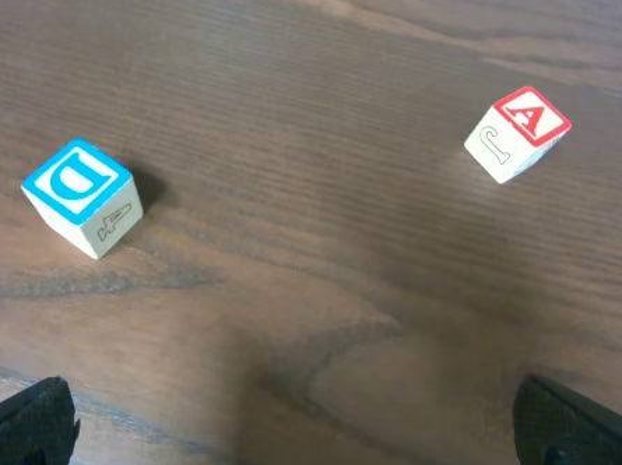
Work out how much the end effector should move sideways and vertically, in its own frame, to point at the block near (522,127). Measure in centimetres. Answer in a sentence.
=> Move 10.7 centimetres right and 3.5 centimetres up.
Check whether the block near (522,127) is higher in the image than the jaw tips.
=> Yes.
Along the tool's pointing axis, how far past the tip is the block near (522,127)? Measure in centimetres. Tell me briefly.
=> 14.1 centimetres along the approach axis.
